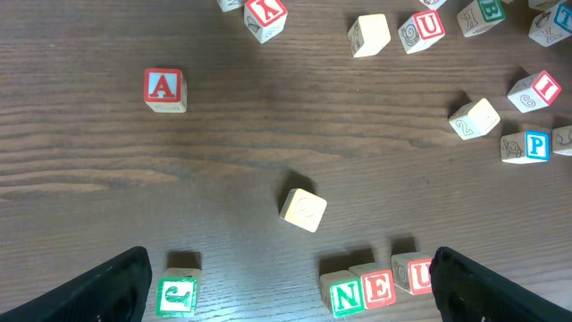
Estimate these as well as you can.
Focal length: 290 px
At what distance from the camera does the cube at x=164, y=87 appear in centimetres?

24.6 cm

What's the image-vertical offset of the cube at x=164, y=87 from the gripper's line in the wrist camera in centimetres?

Up: 2.1 cm

how much to nudge the hand left or right for the cube at x=164, y=87
Give it in centimetres.

Left: 10.5 cm

